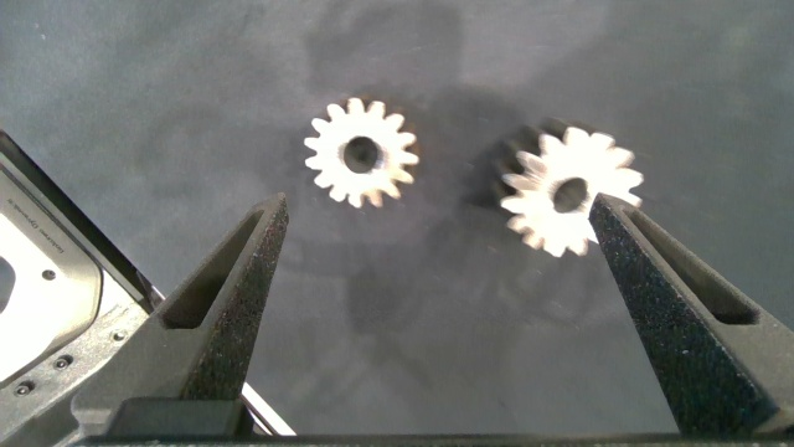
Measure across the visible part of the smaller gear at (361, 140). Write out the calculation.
True size ~ 4.0 cm
Endpoints: (361, 101), (361, 205)
Apparent size = 205 - 101 = 104 px
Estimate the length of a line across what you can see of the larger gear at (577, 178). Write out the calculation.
True size ~ 4.6 cm
Endpoints: (518, 233), (614, 146)
Apparent size = sqrt((614 - 518)**2 + (233 - 146)**2) = 130 px
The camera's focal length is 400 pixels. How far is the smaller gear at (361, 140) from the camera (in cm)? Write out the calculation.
Depth = focal length * true size / apparent size = 400 * 4.0 / 104 = 15.4 cm
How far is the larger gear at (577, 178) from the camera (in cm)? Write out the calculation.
Depth = focal length * true size / apparent size = 400 * 4.6 / 130 = 14.2 cm
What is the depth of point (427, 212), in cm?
18.7
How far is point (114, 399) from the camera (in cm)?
6.3
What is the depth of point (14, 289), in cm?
25.2
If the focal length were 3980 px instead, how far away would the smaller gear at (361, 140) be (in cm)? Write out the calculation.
Depth = focal length * true size / apparent size = 3980 * 4.0 / 104 = 153.1 cm
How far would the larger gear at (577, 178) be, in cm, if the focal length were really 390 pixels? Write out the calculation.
Depth = focal length * true size / apparent size = 390 * 4.6 / 130 = 13.8 cm
